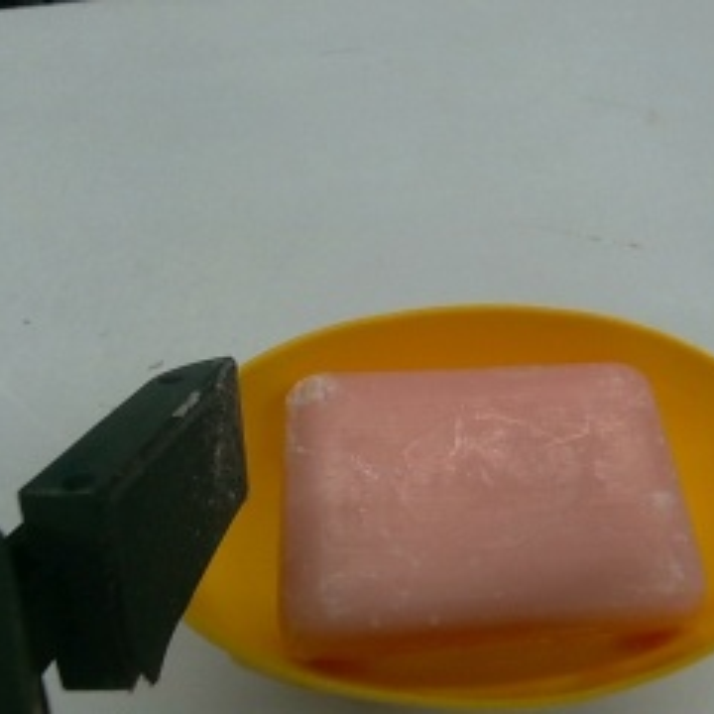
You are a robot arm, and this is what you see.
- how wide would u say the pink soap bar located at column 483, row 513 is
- The pink soap bar located at column 483, row 513: about 4.9 cm.
